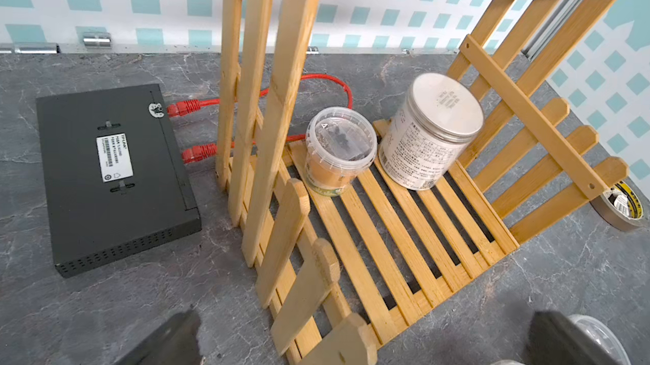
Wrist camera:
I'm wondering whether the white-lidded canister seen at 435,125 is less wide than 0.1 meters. Yes.
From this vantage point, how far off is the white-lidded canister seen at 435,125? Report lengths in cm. Close to 33.3 centimeters.
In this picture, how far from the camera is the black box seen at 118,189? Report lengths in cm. Somewhere near 28.7 centimeters.
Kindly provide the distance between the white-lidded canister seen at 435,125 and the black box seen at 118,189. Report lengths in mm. Around 285 millimeters.
